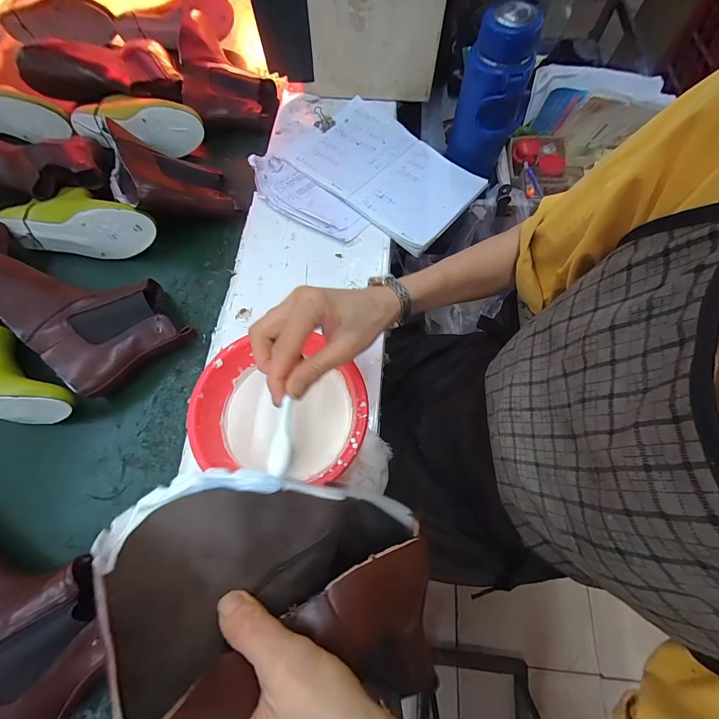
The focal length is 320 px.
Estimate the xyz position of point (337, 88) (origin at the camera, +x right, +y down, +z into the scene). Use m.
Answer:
(-0.042, -0.530, 0.633)

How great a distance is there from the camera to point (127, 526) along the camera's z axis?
20.9 centimetres

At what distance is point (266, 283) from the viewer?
0.494 m

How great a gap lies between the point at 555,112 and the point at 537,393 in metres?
0.614

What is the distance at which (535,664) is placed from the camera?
0.924m

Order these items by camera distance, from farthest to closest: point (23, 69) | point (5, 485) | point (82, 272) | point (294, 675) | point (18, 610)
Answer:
point (23, 69)
point (82, 272)
point (5, 485)
point (18, 610)
point (294, 675)

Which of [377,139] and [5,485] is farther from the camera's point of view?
[377,139]

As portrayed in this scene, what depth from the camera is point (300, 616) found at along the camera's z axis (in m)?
0.198

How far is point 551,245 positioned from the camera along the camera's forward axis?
31.8 centimetres

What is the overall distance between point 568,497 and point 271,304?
1.372ft

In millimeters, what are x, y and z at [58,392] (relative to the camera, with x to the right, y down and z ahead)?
(-382, 42, 410)

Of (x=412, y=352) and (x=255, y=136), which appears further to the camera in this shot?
(x=255, y=136)

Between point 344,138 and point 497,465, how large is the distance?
607 millimetres

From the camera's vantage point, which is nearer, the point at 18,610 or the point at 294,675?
the point at 294,675

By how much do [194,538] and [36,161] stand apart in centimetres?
69.8

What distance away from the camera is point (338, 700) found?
15.6 cm

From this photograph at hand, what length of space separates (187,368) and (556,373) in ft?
1.534

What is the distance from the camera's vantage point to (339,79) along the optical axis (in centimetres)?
61.7

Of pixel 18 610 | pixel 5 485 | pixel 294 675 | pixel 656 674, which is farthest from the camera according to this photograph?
pixel 5 485

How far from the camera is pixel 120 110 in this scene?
1.996ft

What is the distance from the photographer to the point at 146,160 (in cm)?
49.1

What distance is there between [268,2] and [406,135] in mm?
309

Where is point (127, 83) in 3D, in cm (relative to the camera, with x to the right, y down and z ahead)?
(-46.4, -55.2, 64.7)
